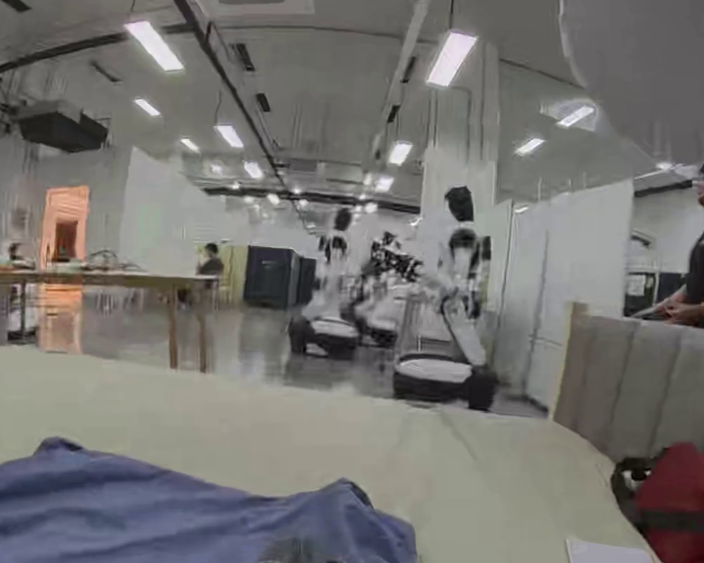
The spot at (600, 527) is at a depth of 0.49 m.
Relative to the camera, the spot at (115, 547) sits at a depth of 0.31 m.
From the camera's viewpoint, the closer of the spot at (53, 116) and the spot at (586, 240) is the spot at (586, 240).
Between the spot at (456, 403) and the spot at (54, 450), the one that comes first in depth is the spot at (54, 450).
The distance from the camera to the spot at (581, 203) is 2.87 m.
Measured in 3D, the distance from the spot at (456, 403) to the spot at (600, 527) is 2.04 m.
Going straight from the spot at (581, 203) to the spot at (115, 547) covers 3.42 m.
